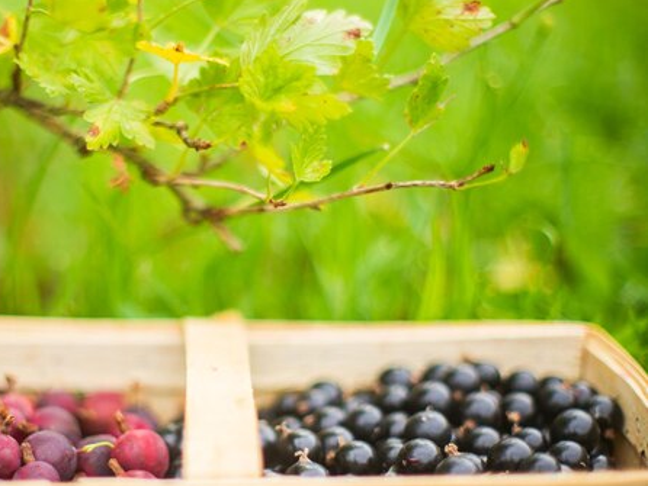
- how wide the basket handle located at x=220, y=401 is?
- 0.024 m.
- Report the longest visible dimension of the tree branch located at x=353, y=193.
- 0.106 m.
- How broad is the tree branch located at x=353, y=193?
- 0.003 m.
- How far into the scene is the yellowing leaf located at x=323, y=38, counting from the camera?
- 0.470 m.
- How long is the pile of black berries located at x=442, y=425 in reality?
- 0.138 m.
